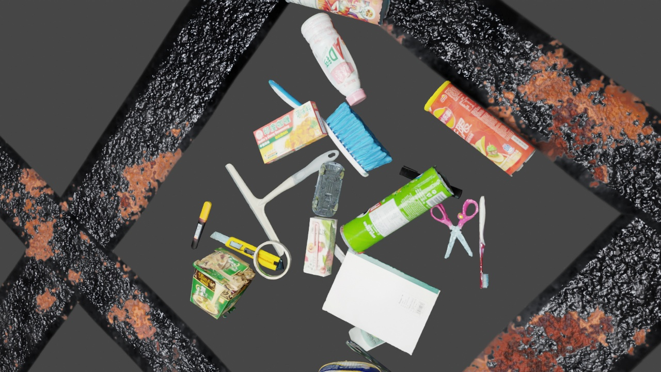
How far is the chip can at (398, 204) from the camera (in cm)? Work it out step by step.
Opposite edges: (344, 242), (445, 178)
True size across the line of sight ≈ 24.1 cm
Apparent size = √((445 - 344)² + (242 - 178)²) = 120 px
Focal length ≈ 470 px
Depth = focal length × true size / apparent size = 470 × 24.1 / 120 = 94.4 cm
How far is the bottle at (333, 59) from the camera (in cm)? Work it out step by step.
Opposite edges: (310, 16), (359, 103)
True size across the line of sight ≈ 20.8 cm
Apparent size = √((359 - 310)² + (103 - 16)²) = 100 px
Depth = focal length × true size / apparent size = 470 × 20.8 / 100 = 97.8 cm
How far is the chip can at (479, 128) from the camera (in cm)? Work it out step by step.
Opposite edges: (433, 93), (524, 163)
True size across the line of sight ≈ 22.2 cm
Apparent size = √((524 - 433)² + (163 - 93)²) = 115 px
Depth = focal length × true size / apparent size = 470 × 22.2 / 115 = 90.7 cm
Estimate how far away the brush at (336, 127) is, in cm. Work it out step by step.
Opposite edges: (269, 80), (368, 173)
True size across the line of sight ≈ 29.1 cm
Apparent size = √((368 - 269)² + (173 - 80)²) = 136 px
Depth = focal length × true size / apparent size = 470 × 29.1 / 136 = 100.6 cm
